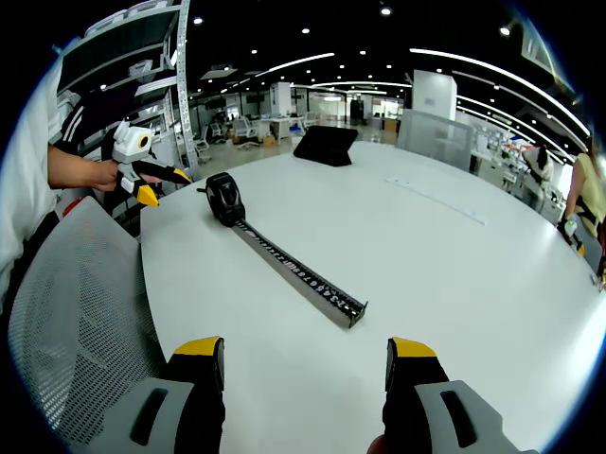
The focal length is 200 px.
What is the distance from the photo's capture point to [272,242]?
279 mm

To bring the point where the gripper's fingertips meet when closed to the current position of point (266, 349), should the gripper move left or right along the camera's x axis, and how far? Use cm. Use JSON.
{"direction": "left", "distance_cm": 4.0}

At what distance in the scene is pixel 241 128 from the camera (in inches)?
171.47

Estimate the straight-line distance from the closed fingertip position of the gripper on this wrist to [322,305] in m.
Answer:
0.07

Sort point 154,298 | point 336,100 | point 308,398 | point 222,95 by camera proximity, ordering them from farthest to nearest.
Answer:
point 336,100 > point 222,95 > point 154,298 > point 308,398

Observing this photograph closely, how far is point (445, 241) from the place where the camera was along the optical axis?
0.27m

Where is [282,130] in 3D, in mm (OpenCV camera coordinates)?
(-561, -2578, 4185)

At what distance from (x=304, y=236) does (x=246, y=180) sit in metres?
0.33

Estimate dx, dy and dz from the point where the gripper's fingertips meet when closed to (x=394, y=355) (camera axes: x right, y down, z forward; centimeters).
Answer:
(3.8, -0.6, -4.7)

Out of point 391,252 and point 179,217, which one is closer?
point 391,252

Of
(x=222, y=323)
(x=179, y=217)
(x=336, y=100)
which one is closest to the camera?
(x=222, y=323)

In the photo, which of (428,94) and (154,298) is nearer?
(154,298)

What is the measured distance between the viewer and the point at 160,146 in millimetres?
931

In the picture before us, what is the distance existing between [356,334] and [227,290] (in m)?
0.15

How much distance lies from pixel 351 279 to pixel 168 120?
1.77m

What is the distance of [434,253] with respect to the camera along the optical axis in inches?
9.86

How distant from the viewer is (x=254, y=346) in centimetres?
16.2

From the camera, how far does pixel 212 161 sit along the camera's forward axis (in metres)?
3.49

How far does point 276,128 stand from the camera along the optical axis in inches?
164.58

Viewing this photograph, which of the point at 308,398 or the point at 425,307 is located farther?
the point at 425,307

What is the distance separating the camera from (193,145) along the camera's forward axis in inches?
35.78

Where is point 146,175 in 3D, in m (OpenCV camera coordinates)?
(-0.328, -0.132, 0.298)

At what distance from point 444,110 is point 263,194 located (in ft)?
16.84

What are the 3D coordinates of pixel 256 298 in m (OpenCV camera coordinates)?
(-0.055, 0.064, 0.207)

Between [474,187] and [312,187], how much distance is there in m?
0.55

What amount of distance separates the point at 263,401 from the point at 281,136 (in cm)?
484.7

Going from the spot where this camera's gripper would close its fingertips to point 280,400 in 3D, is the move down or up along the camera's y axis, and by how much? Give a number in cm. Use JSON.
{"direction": "down", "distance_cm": 6.8}
